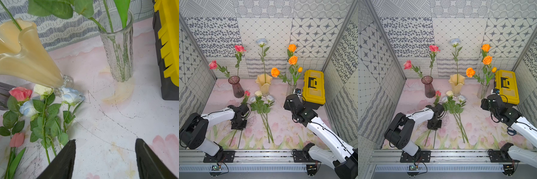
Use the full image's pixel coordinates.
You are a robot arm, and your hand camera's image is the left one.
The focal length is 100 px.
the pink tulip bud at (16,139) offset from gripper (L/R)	303 mm to the left
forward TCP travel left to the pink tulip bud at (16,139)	168 mm
